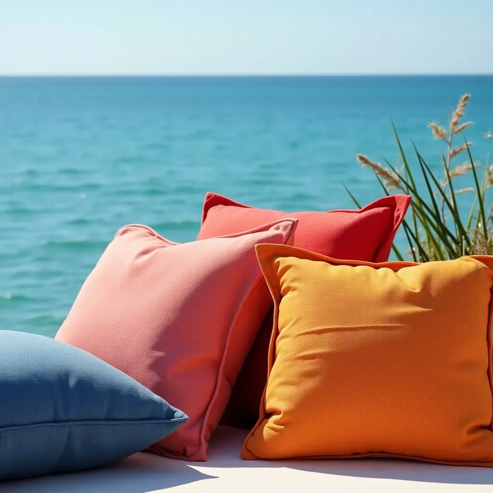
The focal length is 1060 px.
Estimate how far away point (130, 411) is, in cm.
178.9
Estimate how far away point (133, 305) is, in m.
1.97
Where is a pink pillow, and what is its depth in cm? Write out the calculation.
Position in the image: (176, 319)
Opposite edges: (152, 449), (193, 242)
Span in the image = sqrt((193 - 152)^2 + (449 - 242)^2) = 211 px
True span ≈ 39.2 cm
Depth = focal length * true span / span in the image = 1060 * 39.2 / 211 = 196.9 cm
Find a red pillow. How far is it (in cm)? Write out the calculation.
Position in the image: (311, 237)
Opposite edges: (223, 420), (390, 196)
Span in the image = sqrt((390 - 223)^2 + (420 - 196)^2) = 279 px
True span ≈ 56.1 cm
Depth = focal length * true span / span in the image = 1060 * 56.1 / 279 = 213.1 cm
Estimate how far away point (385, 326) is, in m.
1.84
